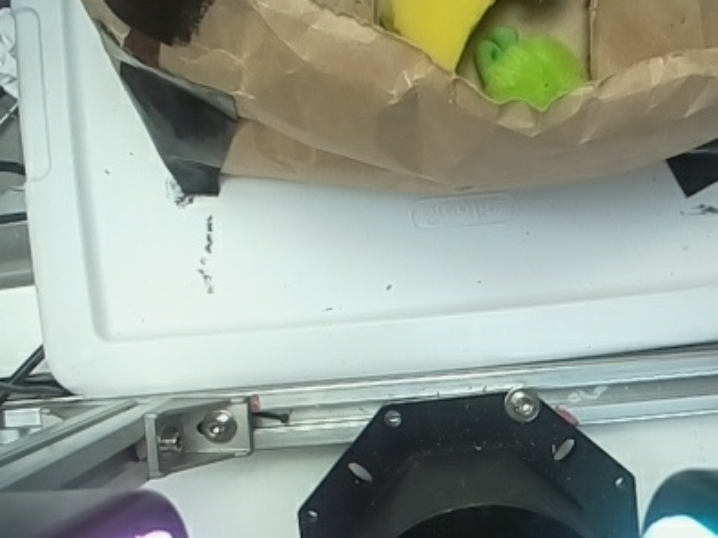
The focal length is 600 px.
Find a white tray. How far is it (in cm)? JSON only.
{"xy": [445, 263], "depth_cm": 28.8}
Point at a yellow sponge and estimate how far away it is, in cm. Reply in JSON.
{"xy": [441, 2], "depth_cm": 25.8}
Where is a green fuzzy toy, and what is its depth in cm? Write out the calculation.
Pixel: (533, 66)
Opposite edges: (474, 61), (586, 79)
Span in the image = √((586 - 474)² + (79 - 61)²) = 113 px
Physical span ≈ 5.2 cm
Depth = focal length × physical span / span in the image = 600 × 5.2 / 113 = 27.6 cm
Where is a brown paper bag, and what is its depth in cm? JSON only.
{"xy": [392, 108], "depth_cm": 16.4}
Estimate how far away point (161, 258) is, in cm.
29.5
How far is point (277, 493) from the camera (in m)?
0.30
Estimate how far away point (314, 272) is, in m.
0.29
